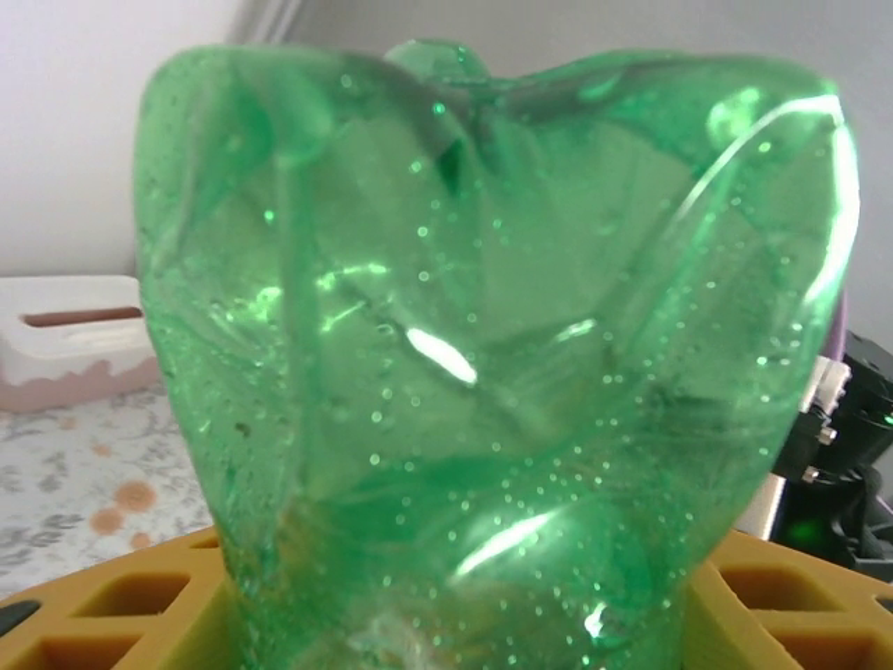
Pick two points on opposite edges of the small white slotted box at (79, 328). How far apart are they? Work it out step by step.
Physical span ≈ 15.0 cm
Endpoints: (79, 277), (79, 402)
Span in the image = 402 - 277 = 125 px
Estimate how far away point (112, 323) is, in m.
0.627
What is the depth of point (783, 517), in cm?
26.7
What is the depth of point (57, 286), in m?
0.620
